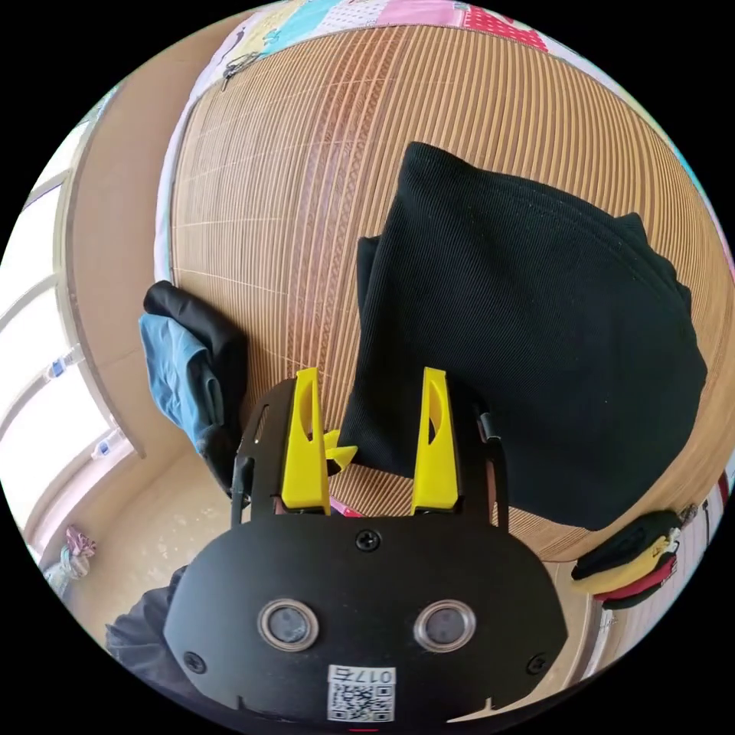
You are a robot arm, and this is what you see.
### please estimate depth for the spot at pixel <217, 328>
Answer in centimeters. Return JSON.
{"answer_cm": 31.7}

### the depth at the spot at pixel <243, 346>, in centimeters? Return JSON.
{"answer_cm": 33.0}

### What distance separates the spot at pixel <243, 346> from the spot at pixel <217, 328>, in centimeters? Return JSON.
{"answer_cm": 6.2}

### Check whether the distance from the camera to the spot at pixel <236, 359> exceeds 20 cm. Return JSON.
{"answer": true}

